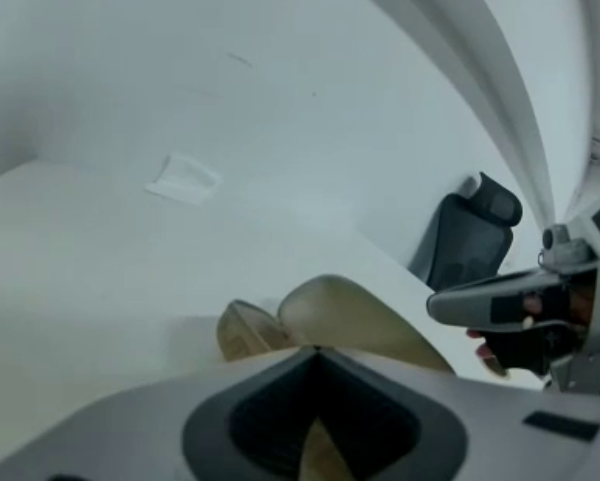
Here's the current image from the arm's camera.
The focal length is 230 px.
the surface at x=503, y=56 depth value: 45 centimeters
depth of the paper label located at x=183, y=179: 45 centimeters
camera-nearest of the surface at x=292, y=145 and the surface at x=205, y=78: the surface at x=205, y=78
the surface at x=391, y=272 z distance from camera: 49 centimeters
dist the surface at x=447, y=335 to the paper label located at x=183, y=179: 56 centimeters
